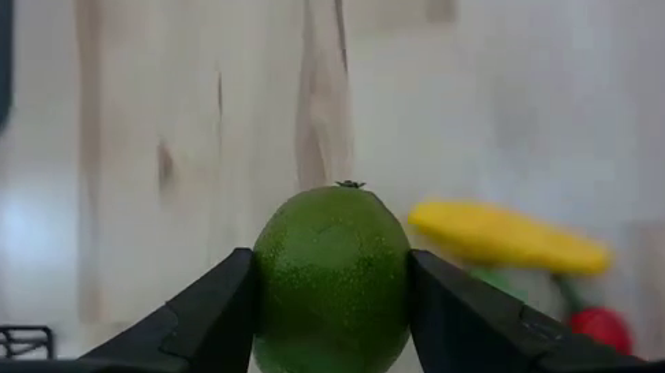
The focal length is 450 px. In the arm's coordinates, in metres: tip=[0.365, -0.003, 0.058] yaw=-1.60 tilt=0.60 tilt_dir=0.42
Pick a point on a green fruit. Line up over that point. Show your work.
Green fruit: pixel (331, 247)
Spot straight below the gripper: (332, 267)
Gap right in the picture ≈ 0.003 m
Gap up in the picture ≈ 0.004 m
Picture right, in the arm's axes = (cos(yaw), sin(yaw)) = (cos(-1.60), sin(-1.60)) = (-0.029, -1.000)
Picture up, in the arm's axes = (-sin(yaw), cos(yaw)) = (1.000, -0.029)
Move = gap right × picture right + gap up × picture up = 0.003 × (-0.029, -1.000) + 0.004 × (1.000, -0.029) = (0.004, -0.003) m
New position = tip + move = (0.365, -0.003) + (0.004, -0.003) = (0.369, -0.006) m
Length of the move = √(0.004² + (-0.003)²) = 0.005 m
Lined up before moving (within 0.02 m)? 0.005 < 0.02, so yes
